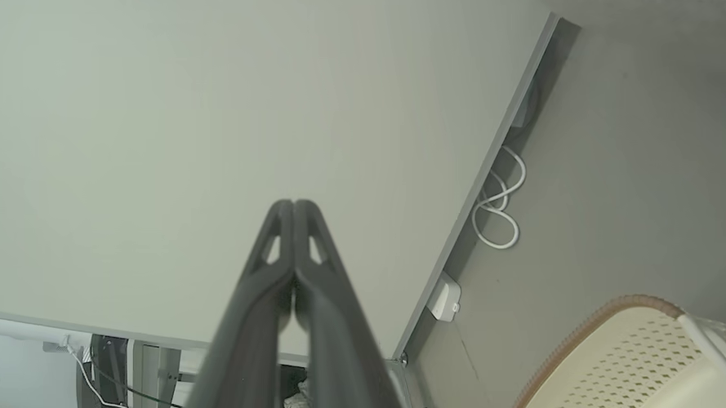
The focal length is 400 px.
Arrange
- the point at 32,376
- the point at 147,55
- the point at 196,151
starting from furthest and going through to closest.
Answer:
the point at 32,376, the point at 196,151, the point at 147,55

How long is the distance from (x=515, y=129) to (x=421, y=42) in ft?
1.018

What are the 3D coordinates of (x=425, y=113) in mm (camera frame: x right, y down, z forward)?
(111, -166, 756)

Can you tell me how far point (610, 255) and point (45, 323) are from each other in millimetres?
1146

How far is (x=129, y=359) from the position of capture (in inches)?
39.03

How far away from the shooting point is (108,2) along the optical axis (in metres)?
0.556

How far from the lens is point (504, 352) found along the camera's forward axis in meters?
0.809

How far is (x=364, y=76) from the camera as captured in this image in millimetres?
698

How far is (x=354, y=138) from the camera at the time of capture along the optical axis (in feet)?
2.472

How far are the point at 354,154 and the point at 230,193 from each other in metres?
0.254

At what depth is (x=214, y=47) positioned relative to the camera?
0.622 metres

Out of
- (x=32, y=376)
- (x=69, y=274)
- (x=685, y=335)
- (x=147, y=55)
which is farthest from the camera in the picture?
(x=32, y=376)

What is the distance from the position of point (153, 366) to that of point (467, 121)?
1.104m

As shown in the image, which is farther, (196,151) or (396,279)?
(396,279)

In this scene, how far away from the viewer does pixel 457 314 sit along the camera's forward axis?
980 mm

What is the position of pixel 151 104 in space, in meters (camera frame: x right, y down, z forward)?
(-0.370, -0.176, 0.647)

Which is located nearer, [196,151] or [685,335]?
[685,335]

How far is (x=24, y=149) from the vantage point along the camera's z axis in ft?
2.089

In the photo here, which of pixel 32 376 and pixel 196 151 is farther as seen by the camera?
pixel 32 376

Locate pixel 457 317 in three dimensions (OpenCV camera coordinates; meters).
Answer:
(0.213, 0.264, 0.978)

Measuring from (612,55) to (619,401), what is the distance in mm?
503

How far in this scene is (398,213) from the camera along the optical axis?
0.857 m

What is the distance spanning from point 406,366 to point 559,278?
601 millimetres
